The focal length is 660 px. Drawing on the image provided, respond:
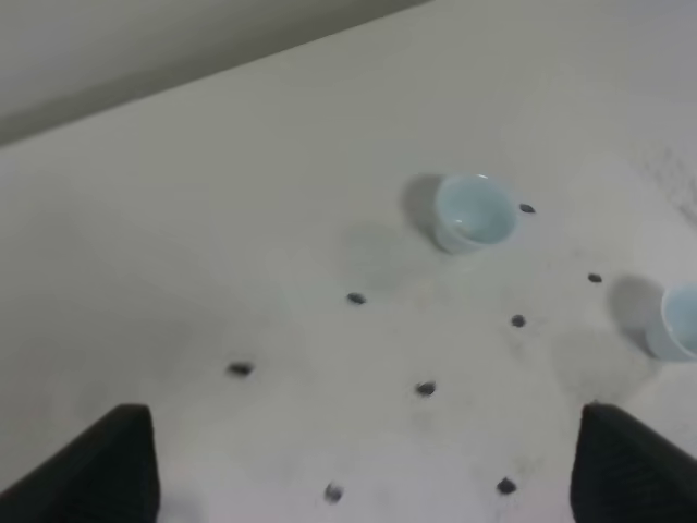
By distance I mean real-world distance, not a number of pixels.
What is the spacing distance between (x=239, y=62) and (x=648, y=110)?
35.3cm

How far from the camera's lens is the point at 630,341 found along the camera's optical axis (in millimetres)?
458

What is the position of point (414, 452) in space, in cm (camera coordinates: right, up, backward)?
(3.9, -11.2, -38.5)

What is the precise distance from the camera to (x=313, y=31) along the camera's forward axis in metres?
0.574

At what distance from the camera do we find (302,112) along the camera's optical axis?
487mm

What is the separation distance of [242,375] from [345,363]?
0.206ft

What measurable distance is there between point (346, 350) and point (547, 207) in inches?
7.91

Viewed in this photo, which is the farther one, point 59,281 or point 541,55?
point 541,55

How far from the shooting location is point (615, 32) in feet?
2.042

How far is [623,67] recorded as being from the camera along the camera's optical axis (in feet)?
1.969

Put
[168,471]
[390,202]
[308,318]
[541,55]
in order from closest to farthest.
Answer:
[168,471]
[308,318]
[390,202]
[541,55]

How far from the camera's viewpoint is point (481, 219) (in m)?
0.446

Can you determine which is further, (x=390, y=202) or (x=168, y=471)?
(x=390, y=202)

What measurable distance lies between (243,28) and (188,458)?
33.1cm

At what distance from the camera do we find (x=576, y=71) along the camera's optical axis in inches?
22.92

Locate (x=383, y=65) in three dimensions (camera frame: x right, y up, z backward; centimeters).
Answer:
(3.0, 15.4, -53.0)

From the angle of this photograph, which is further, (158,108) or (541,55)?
(541,55)

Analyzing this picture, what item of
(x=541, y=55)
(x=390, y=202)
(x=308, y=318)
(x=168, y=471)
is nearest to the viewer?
(x=168, y=471)

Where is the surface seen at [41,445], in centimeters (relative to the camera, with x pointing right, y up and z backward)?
(-15.6, -9.5, -34.3)

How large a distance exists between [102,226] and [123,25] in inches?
5.73

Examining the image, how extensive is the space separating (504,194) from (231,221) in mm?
181

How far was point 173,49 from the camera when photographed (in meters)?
0.498

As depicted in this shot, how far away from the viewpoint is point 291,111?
485 millimetres
